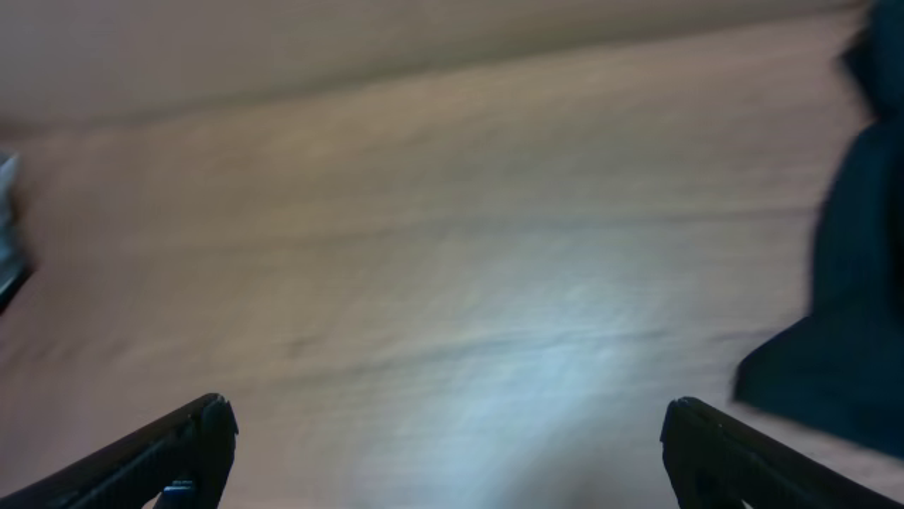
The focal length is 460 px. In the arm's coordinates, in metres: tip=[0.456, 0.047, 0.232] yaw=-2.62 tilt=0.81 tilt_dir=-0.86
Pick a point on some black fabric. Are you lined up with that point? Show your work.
Black fabric: pixel (821, 376)
Spot straight below the gripper: (514, 427)
Gap right in the image ≈ 0.187 m
Gap up in the image ≈ 0.030 m
Image right, in the arm's axes = (cos(yaw), sin(yaw)) = (cos(-2.62), sin(-2.62)) = (-0.867, -0.498)
Image up, in the arm's axes = (-sin(yaw), cos(yaw)) = (0.498, -0.867)
Move = gap right × image right + gap up × image up = 0.187 × (-0.867, -0.498) + 0.030 × (0.498, -0.867) = (-0.147, -0.119) m
Target = tip + move = (0.456, 0.047) + (-0.147, -0.119) = (0.309, -0.072) m
Length of the move = √((-0.147)² + (-0.119)²) = 0.189 m
Lined up (within 0.02 m)? 0.189 ≥ 0.02, so no
